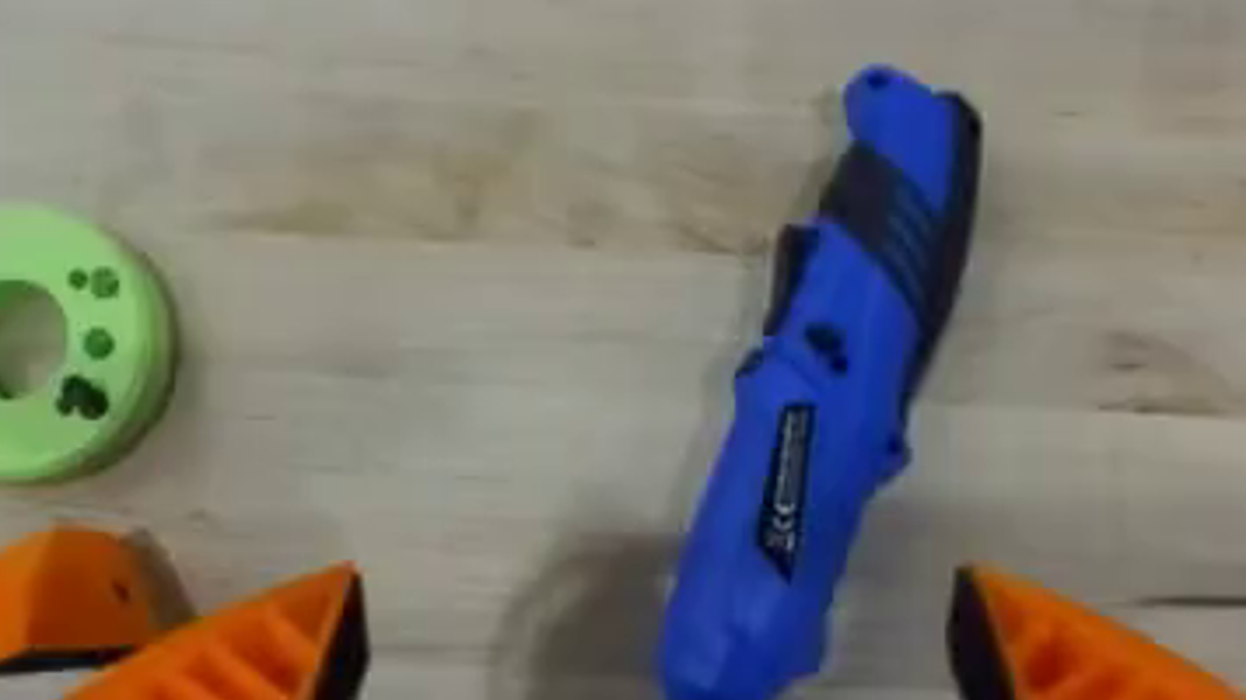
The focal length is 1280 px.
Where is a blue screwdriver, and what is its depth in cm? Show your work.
Location: (869, 267)
Edges: (734, 418), (901, 468)
Apparent size = sqrt((901 - 734)^2 + (468 - 418)^2) = 174 px
True size ≈ 5.3 cm
Depth = focal length * true size / apparent size = 1280 * 5.3 / 174 = 39.0 cm
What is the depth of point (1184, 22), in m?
0.415
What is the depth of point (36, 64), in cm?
43.0
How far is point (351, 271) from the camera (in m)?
0.420
